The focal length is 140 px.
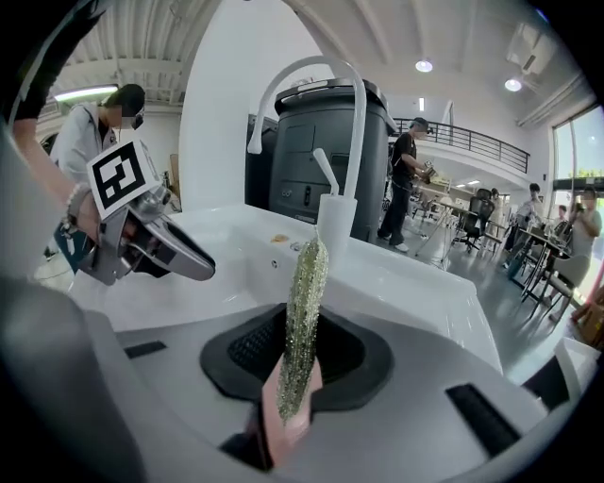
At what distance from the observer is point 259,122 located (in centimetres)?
23.5

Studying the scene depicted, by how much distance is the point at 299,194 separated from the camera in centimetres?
62.8

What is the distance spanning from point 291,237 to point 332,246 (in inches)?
5.45

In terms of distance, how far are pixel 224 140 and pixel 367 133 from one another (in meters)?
0.543

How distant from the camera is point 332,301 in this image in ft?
0.661

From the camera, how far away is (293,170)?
0.617m

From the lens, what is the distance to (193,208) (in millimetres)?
451

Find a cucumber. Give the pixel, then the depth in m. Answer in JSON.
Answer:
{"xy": [305, 311], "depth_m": 0.075}

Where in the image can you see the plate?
(283, 416)

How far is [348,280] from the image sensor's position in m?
0.200

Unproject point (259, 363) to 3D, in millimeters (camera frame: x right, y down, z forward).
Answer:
(-26, 77, 65)

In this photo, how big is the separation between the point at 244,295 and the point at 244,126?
62.6 centimetres

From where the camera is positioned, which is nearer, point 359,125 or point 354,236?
point 359,125

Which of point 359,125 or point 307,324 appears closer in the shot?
point 307,324

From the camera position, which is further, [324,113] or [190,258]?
[324,113]

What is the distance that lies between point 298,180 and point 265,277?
1.527 ft

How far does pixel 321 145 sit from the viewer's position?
516 mm

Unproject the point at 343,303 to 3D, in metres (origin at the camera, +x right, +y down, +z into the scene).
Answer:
(0.059, 0.100, 0.191)

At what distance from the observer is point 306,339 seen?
72 mm
